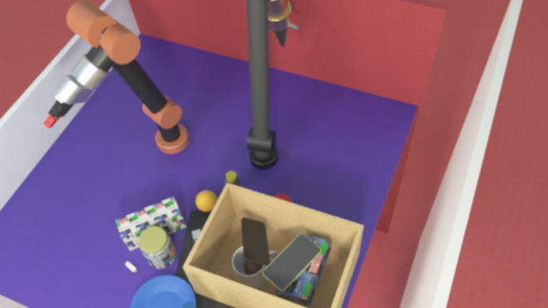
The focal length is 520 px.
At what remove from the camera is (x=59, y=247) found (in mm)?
1514

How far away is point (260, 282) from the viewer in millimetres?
1386

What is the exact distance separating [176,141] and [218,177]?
187mm

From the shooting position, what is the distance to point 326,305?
1363 mm

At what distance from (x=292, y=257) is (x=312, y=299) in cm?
11.7

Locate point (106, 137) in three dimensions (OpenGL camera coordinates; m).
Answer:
(-0.559, 0.056, -1.748)

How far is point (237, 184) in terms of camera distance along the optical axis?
1.51 m

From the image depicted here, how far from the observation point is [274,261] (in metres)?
1.33

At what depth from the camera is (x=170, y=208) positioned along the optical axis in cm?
147.0

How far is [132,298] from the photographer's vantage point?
141.0 cm

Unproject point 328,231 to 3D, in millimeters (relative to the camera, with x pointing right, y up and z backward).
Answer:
(144, -206, -1384)

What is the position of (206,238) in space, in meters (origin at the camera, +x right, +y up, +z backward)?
(-0.174, -0.217, -1.344)

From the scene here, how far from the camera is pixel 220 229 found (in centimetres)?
143.2

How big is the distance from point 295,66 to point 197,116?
382 millimetres

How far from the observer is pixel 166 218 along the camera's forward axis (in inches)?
57.17
